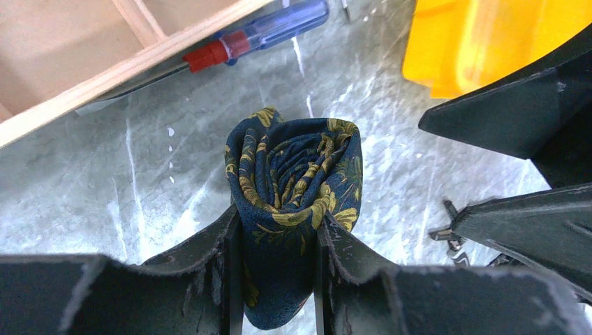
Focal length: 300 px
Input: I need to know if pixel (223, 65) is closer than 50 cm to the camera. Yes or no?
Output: yes
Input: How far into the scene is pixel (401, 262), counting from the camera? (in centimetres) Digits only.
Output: 33.1
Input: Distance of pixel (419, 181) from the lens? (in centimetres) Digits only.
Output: 31.8
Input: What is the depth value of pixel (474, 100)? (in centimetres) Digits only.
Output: 16.7
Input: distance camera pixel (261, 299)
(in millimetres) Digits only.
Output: 120
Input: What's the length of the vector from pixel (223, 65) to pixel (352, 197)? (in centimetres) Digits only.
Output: 11.8
